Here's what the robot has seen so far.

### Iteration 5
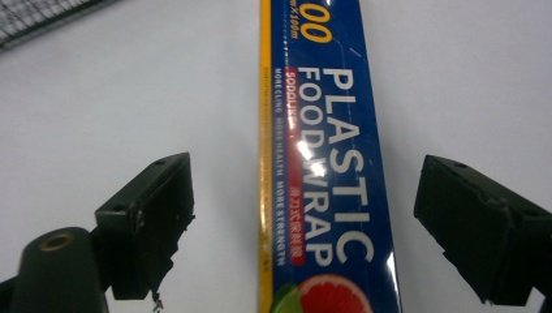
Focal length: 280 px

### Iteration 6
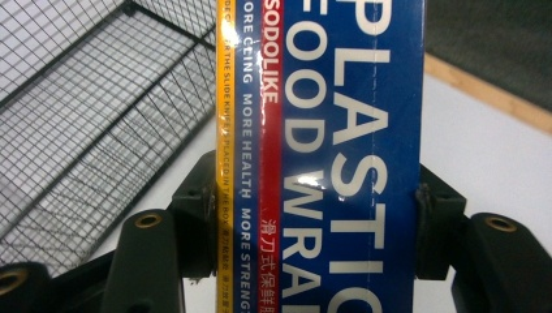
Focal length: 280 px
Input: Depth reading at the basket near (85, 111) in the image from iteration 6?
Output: 31.2 centimeters
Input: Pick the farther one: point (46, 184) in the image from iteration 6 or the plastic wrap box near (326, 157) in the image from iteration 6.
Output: point (46, 184) in the image from iteration 6
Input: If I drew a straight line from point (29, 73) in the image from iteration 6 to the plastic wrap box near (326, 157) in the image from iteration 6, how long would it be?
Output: 40.4 centimeters
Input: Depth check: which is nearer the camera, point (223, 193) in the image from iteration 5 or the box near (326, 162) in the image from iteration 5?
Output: the box near (326, 162) in the image from iteration 5
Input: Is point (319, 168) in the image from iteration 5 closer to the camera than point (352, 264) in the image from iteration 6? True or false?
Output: false
